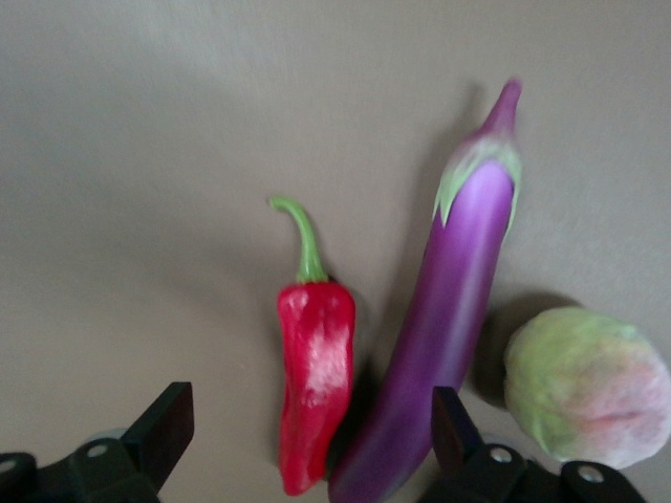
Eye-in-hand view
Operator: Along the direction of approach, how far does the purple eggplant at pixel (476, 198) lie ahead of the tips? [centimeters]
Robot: I'd say 3.0 centimeters.
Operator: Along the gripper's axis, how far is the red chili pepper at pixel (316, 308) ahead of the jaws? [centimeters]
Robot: I'd say 4.5 centimeters.
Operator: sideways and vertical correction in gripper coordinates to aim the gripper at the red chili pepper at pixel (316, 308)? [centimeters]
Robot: The gripper should go 0.1 centimeters to the left and 3.2 centimeters up.
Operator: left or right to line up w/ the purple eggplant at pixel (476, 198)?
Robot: Right!
